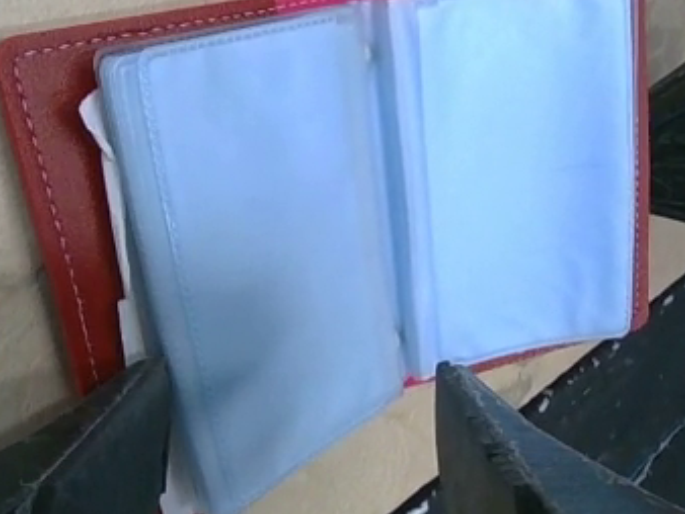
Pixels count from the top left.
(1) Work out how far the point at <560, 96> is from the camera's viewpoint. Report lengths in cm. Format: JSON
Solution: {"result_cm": 18.6}
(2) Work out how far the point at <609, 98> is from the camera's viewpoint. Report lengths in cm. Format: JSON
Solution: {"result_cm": 19.1}
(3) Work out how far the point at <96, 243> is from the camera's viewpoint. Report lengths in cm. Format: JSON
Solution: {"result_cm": 14.1}
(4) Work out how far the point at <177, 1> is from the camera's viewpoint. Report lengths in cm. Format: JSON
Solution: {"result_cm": 14.7}
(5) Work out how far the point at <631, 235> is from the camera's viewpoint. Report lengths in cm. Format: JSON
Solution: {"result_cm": 20.5}
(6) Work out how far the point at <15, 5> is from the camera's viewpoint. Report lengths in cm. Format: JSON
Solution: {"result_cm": 12.7}
